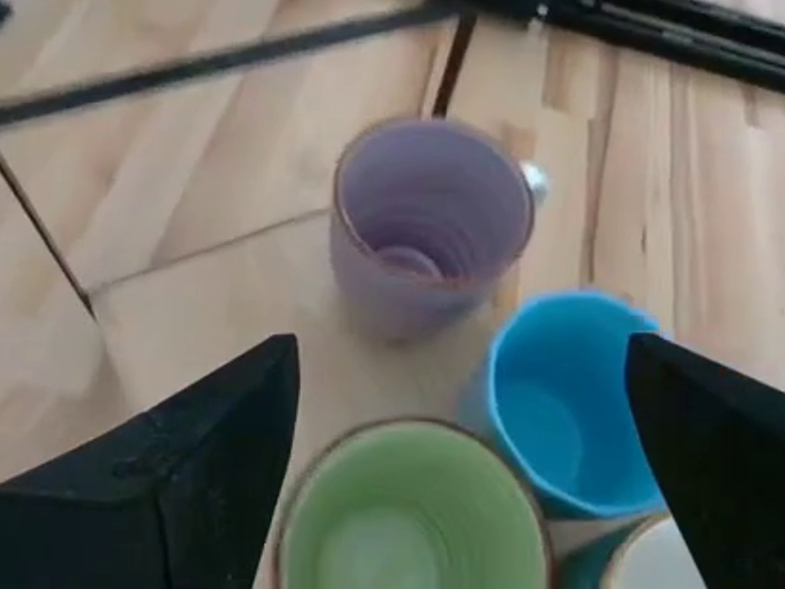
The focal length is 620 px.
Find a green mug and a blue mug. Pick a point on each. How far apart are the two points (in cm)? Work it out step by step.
Green mug: pixel (409, 513), depth: about 28.4 cm
Blue mug: pixel (544, 399), depth: about 32.7 cm
Difference across the image: about 8.3 cm
Depth difference = 32.7 - 28.4 = 4.3 cm
Distance = sqrt(difference across the image^2 + depth difference^2) = sqrt(8.3^2 + 4.3^2) = 9.3 cm
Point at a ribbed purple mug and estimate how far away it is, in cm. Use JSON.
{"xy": [436, 198], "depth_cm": 31.8}
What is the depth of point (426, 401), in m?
0.32
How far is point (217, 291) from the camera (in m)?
0.33
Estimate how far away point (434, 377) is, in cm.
33.0
